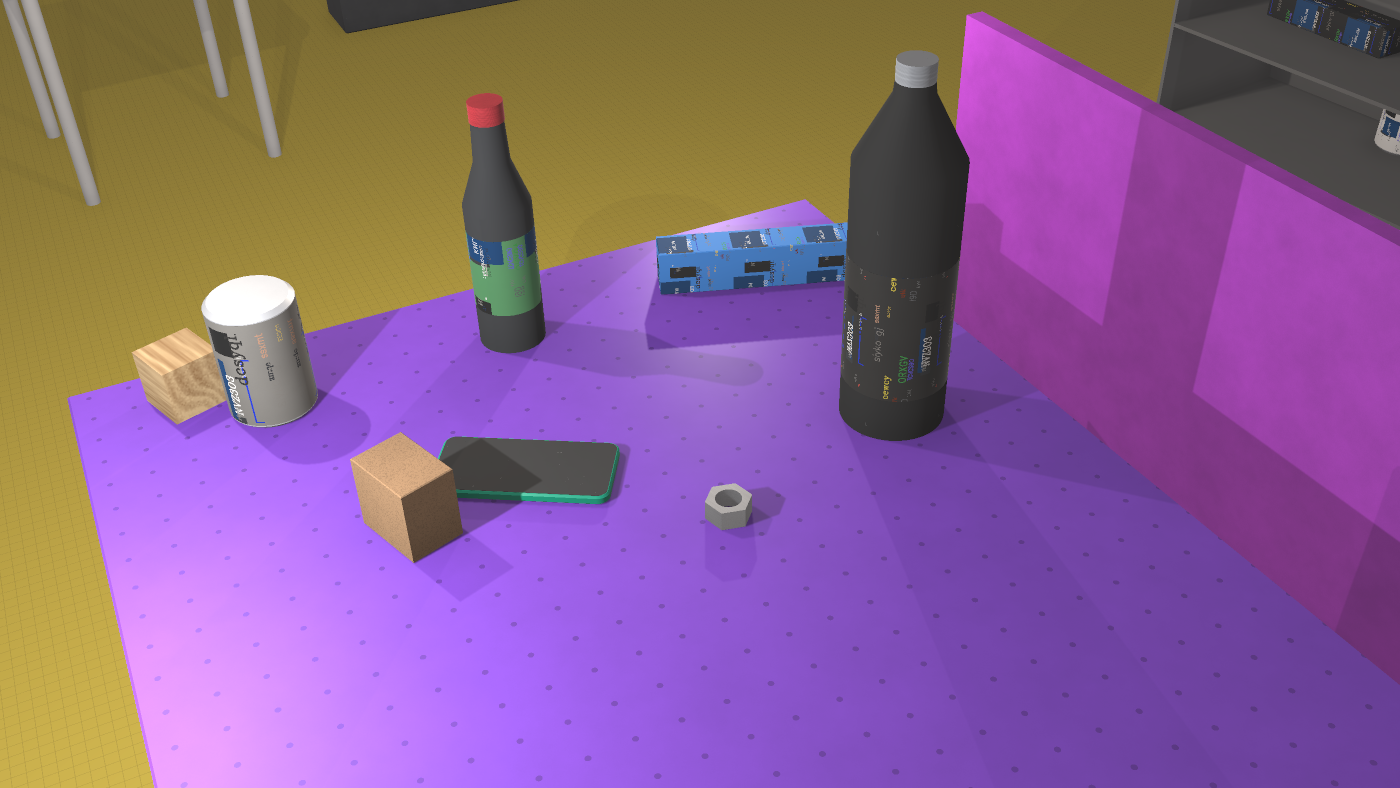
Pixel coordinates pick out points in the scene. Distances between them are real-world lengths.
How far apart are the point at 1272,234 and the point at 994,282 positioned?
1.362ft

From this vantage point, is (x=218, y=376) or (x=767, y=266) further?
(x=767, y=266)

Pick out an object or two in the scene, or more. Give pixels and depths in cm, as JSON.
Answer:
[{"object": "bottle", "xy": [902, 259], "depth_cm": 102.0}, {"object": "phone", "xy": [531, 469], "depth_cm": 108.8}]

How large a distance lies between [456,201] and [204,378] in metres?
1.646

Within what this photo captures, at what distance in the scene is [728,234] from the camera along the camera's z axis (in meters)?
1.313

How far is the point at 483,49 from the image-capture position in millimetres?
3406

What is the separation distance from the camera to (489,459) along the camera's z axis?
3.609ft

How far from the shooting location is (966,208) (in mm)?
1547

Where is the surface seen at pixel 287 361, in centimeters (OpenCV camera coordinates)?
(-33.9, -2.7, 112.6)

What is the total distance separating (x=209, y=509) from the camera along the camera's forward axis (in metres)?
1.070

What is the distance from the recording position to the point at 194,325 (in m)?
2.411

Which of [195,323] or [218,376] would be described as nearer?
[218,376]

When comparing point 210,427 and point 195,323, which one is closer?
point 210,427

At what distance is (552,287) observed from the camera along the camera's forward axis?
4.351 feet

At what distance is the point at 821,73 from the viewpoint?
3241mm

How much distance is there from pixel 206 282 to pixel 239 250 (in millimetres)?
120

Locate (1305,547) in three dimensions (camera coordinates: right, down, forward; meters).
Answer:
(0.540, 0.137, 1.221)

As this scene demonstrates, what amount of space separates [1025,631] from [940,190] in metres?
0.318
